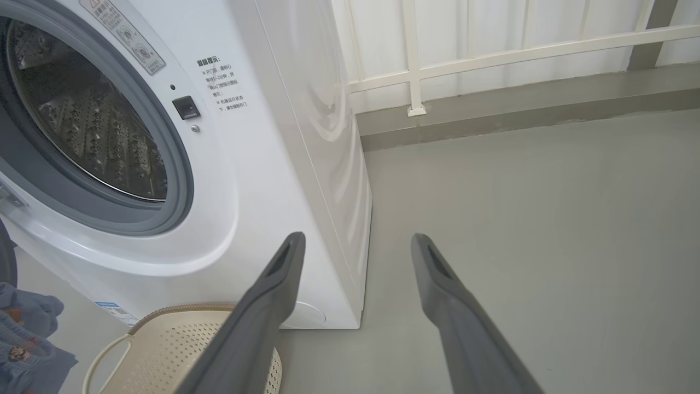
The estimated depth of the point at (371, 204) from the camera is 784 millimetres.
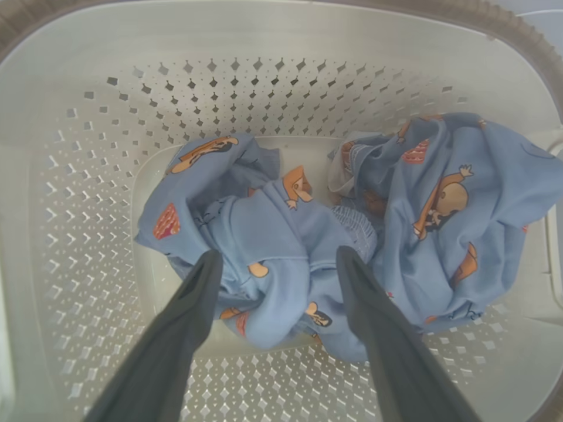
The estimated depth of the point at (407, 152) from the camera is 174 millimetres.
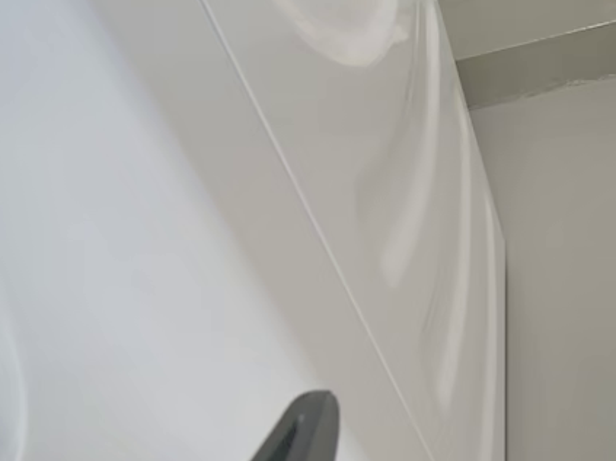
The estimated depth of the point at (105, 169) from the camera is 202 millimetres.
